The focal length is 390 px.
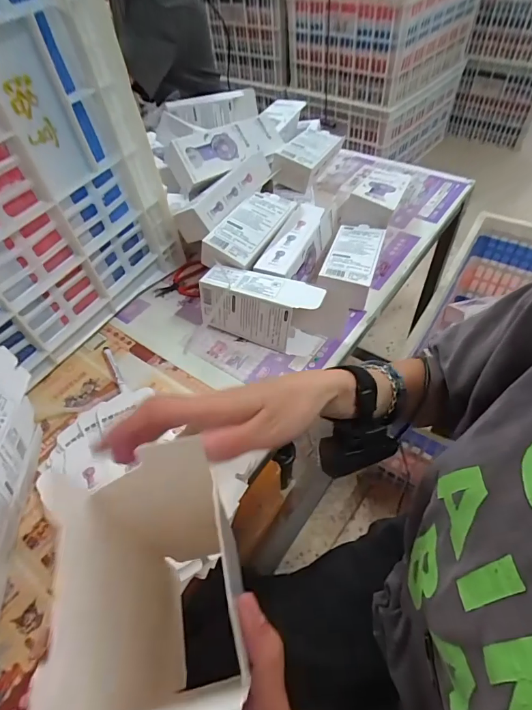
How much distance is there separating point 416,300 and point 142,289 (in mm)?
1125

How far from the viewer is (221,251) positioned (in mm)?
603

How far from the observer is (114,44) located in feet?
1.579

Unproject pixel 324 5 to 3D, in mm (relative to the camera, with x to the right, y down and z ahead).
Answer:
(250, -1497, 1684)

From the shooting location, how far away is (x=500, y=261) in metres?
1.286

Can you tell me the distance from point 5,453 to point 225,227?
427 millimetres

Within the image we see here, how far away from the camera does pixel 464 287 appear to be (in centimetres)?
140.4

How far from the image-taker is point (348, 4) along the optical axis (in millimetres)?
1550

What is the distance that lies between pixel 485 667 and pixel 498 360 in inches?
7.92

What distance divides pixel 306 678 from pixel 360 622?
0.273 ft

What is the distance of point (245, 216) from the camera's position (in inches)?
25.22

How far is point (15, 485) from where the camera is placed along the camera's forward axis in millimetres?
435

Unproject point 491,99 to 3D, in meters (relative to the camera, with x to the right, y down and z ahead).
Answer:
(1.208, -1.369, 2.109)

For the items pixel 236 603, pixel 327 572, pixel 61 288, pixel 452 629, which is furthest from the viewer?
pixel 61 288

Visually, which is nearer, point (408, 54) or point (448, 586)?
point (448, 586)

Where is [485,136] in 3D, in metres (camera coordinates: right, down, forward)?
(1.225, -1.214, 2.191)

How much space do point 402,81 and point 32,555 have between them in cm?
211.8

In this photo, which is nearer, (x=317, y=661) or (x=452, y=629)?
(x=452, y=629)

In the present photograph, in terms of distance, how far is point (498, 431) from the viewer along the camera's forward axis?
0.271 metres

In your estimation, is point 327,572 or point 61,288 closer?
point 327,572

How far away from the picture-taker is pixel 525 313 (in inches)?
11.28

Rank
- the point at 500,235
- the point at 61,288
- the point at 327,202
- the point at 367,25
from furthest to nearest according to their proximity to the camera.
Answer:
the point at 367,25 > the point at 500,235 > the point at 327,202 > the point at 61,288

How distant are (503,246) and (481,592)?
1.280 metres
